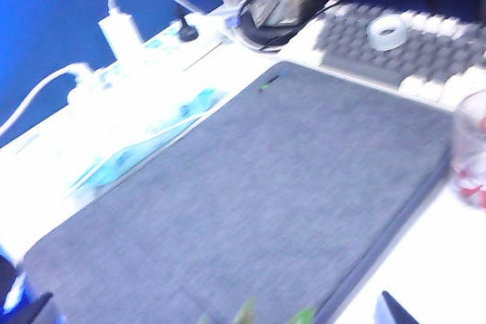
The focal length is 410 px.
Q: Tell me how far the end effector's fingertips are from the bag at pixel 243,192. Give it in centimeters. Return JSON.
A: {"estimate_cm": 33}
